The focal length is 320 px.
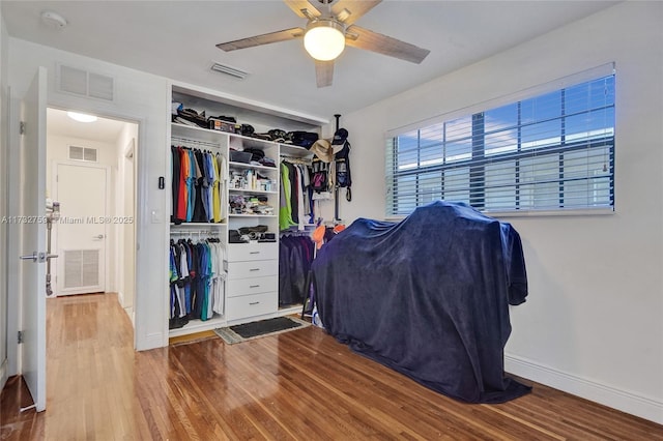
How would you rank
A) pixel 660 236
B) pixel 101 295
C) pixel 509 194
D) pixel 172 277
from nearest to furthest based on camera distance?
1. pixel 660 236
2. pixel 509 194
3. pixel 172 277
4. pixel 101 295

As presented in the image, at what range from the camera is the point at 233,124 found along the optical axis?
3.62 meters

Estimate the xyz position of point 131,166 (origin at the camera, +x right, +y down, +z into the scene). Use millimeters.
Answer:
(-2632, -714, 4227)

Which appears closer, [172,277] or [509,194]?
[509,194]

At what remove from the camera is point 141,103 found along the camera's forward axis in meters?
2.92

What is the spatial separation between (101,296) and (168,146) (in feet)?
11.3

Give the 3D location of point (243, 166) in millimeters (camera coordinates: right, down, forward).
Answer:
(-1010, -627, 3713)

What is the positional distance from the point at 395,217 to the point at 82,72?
3.12 m

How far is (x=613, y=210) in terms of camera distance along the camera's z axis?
2.04 meters

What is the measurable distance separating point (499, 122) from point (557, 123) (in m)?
0.43

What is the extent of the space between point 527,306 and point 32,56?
4.23 m

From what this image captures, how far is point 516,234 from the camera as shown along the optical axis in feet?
7.11

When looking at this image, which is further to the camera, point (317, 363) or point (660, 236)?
point (317, 363)

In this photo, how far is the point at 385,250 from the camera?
2590mm

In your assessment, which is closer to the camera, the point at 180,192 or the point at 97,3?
the point at 97,3

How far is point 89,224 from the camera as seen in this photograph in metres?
5.25

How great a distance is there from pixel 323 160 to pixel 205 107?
1554 mm

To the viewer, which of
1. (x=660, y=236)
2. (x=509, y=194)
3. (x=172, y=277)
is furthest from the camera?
(x=172, y=277)

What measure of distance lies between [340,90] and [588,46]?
204 centimetres

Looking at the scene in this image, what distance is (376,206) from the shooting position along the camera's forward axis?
3732mm

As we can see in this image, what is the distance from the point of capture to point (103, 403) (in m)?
2.03

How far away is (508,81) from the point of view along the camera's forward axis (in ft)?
8.45

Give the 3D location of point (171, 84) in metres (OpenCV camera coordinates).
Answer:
(-1.53, -1.30, 3.07)
